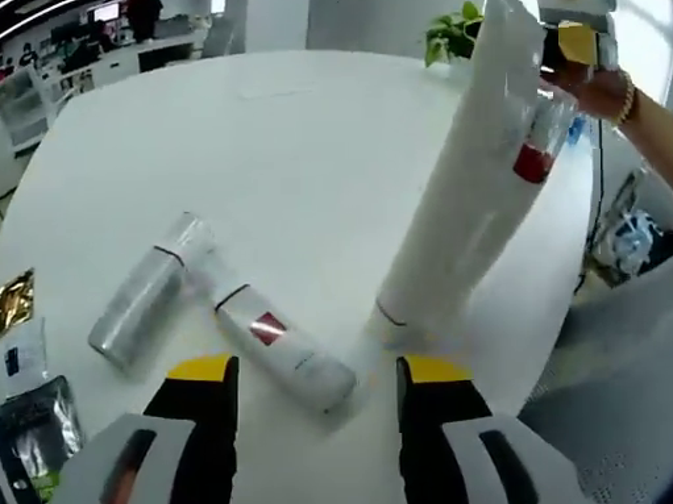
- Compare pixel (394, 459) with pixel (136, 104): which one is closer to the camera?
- pixel (394, 459)
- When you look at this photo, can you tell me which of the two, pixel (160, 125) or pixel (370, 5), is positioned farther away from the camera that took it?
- pixel (370, 5)
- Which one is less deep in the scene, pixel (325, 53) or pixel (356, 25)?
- pixel (325, 53)
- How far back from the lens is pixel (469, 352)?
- 174 mm
